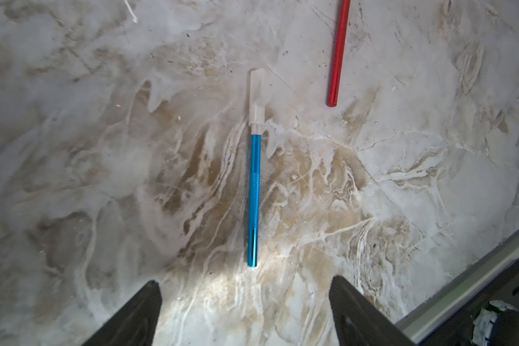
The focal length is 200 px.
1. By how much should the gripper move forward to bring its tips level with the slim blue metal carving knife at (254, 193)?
About 6.7 centimeters.
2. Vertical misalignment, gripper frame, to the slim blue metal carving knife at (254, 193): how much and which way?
1.0 centimeters up.
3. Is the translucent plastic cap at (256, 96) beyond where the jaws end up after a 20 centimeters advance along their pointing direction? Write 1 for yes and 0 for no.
0
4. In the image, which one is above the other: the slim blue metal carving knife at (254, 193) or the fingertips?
The slim blue metal carving knife at (254, 193).
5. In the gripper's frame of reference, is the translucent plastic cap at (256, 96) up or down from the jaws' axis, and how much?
7.1 centimeters up.
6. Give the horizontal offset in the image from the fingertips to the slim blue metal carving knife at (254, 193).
0.9 centimeters right.
